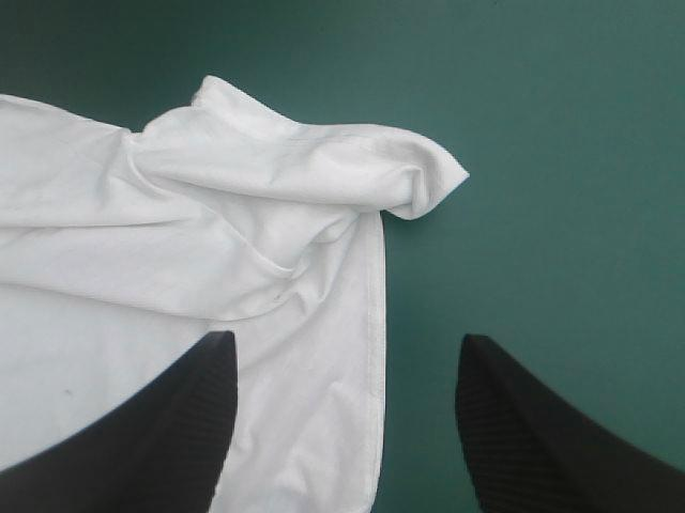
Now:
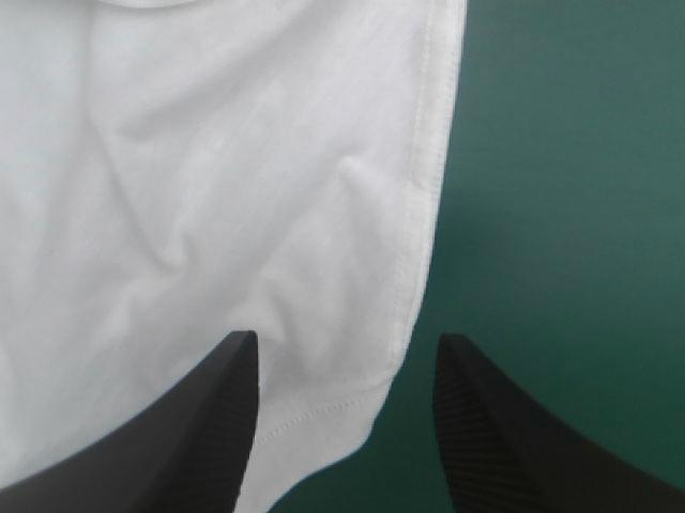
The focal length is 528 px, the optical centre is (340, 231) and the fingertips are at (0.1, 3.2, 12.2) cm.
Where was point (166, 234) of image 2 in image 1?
[242, 431]
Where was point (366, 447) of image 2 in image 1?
out of view
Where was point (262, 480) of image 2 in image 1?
out of view
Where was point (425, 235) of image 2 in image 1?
[378, 423]
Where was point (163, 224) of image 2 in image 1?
[240, 422]
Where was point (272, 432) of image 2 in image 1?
out of view
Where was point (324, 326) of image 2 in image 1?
[328, 481]
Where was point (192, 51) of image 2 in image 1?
[256, 340]
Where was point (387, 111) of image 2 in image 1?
[353, 357]
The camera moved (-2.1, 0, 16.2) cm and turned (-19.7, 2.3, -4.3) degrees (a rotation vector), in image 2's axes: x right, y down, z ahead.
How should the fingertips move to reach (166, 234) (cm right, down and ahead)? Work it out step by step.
Match in image 1: (242, 431)
Lens distortion: small
Without the rotation = (242, 431) rotated by (19.7, -2.3, 4.3) degrees = (219, 234)
Parallax in x = 219 - 166 = 53 px
Pixels from centre = 219 - 340 = -121 px
Depth = (focal length * move right - pixels from centre * move ahead) / parallax = (528 * (-2.1) - (-121) * 16.2) / 53 = (-1108.8 - (-1960.2)) / 53 = 851.4 / 53 = 16.1 cm
Right of the camera = (x - centre x) * depth / focal length = (166 - 340) * 16.1 / 528 = -5.3 cm
Down from the camera = (y - centre y) * depth / focal length = (234 - 231) * 16.1 / 528 = 0.1 cm
Offset = (right, down, depth) - fingertips = (-5.3, 0.1, 16.1) - (0.1, 3.2, 12.2) = (-5.4, -3.1, 3.9) cm
Would the fingertips close on that exact spot? no
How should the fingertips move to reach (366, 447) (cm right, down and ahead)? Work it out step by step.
Match in image 1: out of view, so can't triangulate
Depth: about 17.8 cm
Right of the camera = (x - centre x) * depth / focal length = (366 - 340) * 17.8 / 528 = 0.9 cm
Down from the camera = (y - centre y) * depth / focal length = (447 - 231) * 17.8 / 528 = 7.3 cm
Offset = (right, down, depth) - fingertips = (0.9, 7.3, 17.8) - (0.1, 3.2, 12.2) = (0.8, 4.1, 5.6) cm
Would the fingertips close on that exact spot? no
